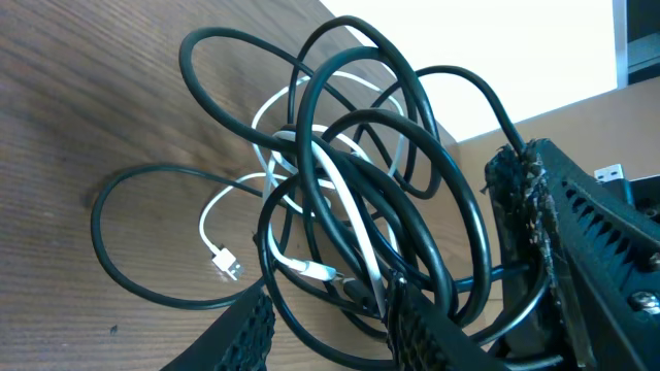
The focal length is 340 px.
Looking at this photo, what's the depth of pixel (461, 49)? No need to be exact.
Somewhere near 61 cm.
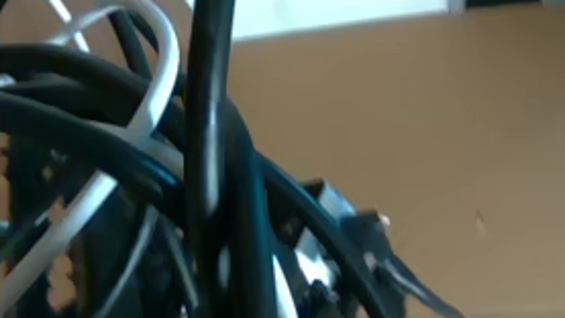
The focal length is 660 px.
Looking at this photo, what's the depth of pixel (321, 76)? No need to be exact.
Somewhere near 96 cm.
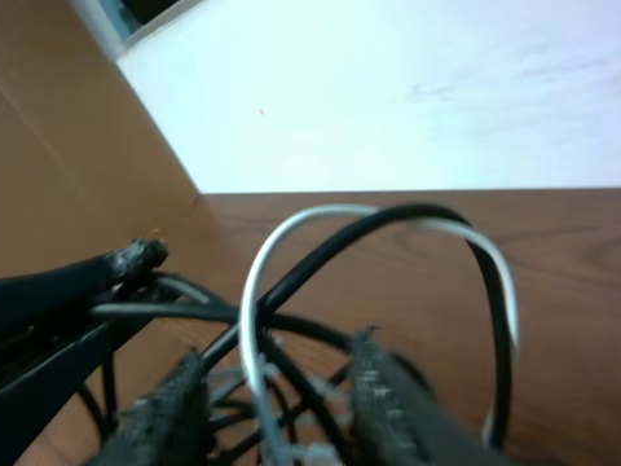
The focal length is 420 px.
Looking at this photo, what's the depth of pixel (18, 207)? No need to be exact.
Somewhere near 72 cm.
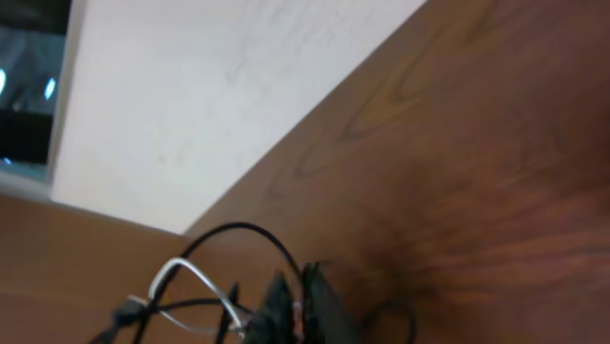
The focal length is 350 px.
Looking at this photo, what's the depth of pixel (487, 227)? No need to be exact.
Somewhere near 28 cm.
